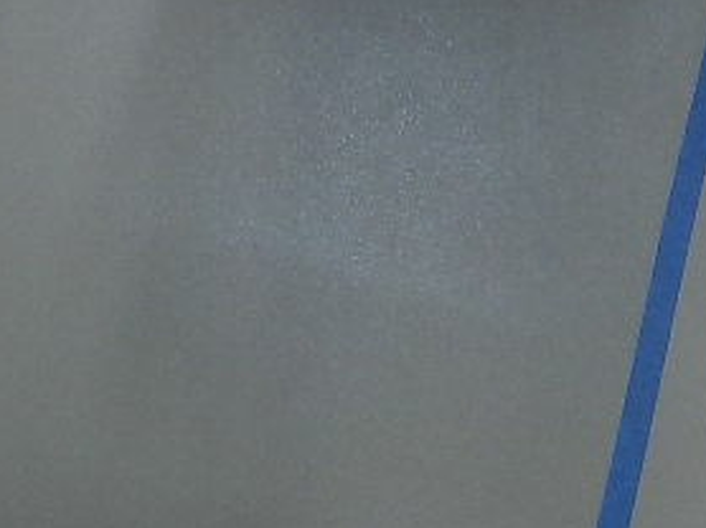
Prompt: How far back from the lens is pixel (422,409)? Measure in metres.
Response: 0.371 m

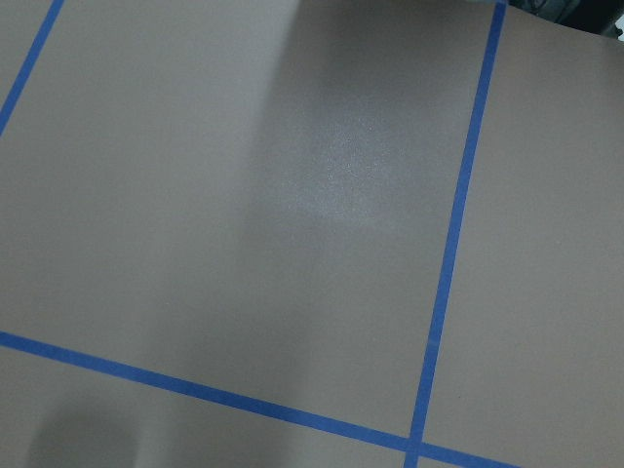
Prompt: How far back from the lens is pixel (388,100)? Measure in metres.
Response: 0.407 m

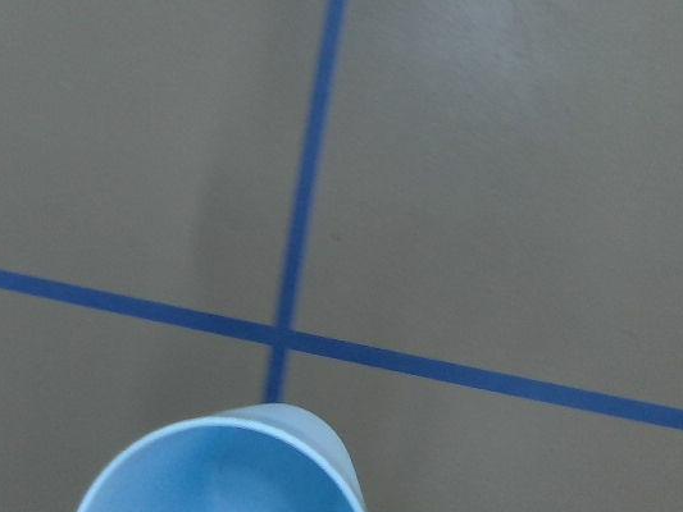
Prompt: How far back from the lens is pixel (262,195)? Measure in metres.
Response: 0.305 m

